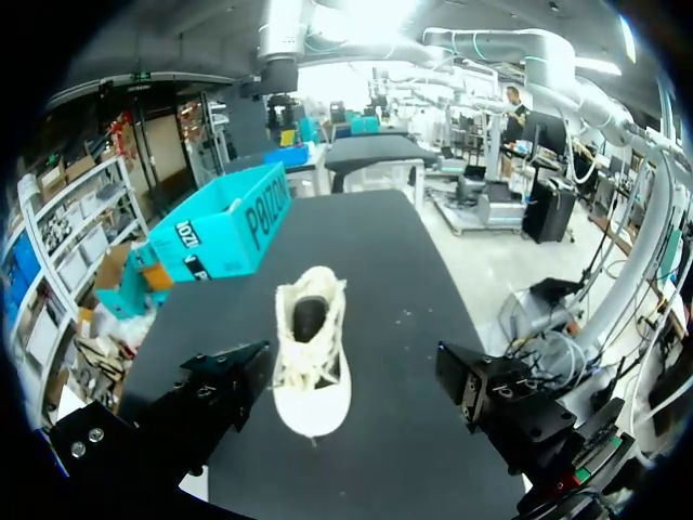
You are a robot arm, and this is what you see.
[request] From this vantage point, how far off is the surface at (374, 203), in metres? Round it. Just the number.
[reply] 0.71
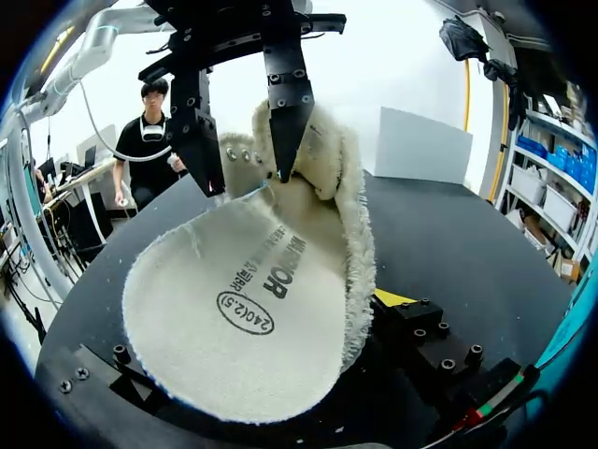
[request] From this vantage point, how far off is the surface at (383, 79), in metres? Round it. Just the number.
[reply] 1.05
